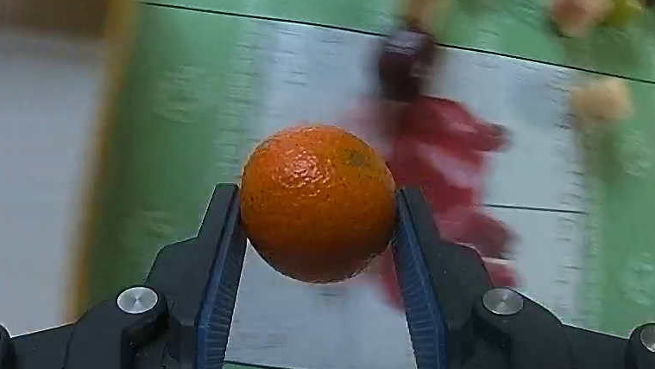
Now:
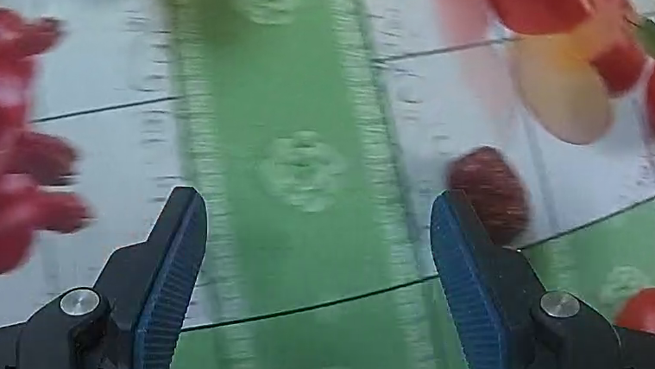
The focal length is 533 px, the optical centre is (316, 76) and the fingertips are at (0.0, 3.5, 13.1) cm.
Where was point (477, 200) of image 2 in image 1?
out of view
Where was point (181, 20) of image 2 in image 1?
[589, 158]
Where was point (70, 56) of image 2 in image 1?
[513, 161]
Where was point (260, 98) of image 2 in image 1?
[625, 225]
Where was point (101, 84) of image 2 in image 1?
[533, 189]
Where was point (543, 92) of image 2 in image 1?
out of view
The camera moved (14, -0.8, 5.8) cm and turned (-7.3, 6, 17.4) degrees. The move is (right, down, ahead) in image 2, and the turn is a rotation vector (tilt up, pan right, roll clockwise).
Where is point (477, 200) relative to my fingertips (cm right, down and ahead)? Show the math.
In image 1: out of view, so can't triangulate
Estimated depth ≈ 14.0 cm
Right of the camera ≈ 4.5 cm
Down from the camera ≈ 3.4 cm
Offset = (right, down, depth) - fingertips = (4.5, 3.4, 14.0) - (0.0, 3.5, 13.1) = (4.5, -0.1, 0.9) cm
Between the fingers? maybe
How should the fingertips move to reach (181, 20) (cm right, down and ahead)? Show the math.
In image 1: (589, 158)
Lens distortion: too large to triangulate
Estimated depth ≈ 16.5 cm
Right of the camera = (x - centre x) · depth / focal length = (181 - 316) · 16.5 / 533 = -4.2 cm
Down from the camera = (y - centre y) · depth / focal length = (20 - 76) · 16.5 / 533 = -1.7 cm
Offset = (right, down, depth) - fingertips = (-4.2, -1.7, 16.5) - (0.0, 3.5, 13.1) = (-4.2, -5.2, 3.4) cm
Between the fingers? no
